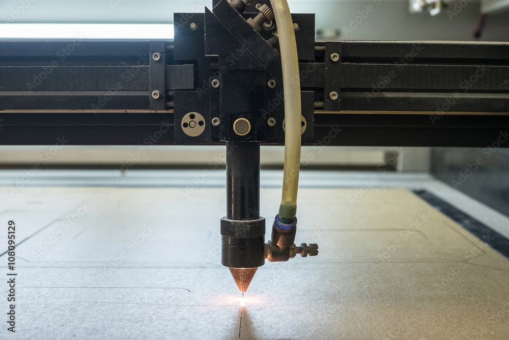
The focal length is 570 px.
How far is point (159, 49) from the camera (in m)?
0.36
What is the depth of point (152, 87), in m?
0.37
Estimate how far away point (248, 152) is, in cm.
36.0
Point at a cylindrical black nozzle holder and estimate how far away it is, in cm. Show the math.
Position in the image: (243, 209)
Edge pixels: (242, 141), (243, 267)
Apparent size = sqrt((243 - 242)^2 + (267 - 141)^2) = 126 px
Real size: about 8.0 cm
Distance = focal length * real size / apparent size = 570 * 8.0 / 126 = 36.2 cm
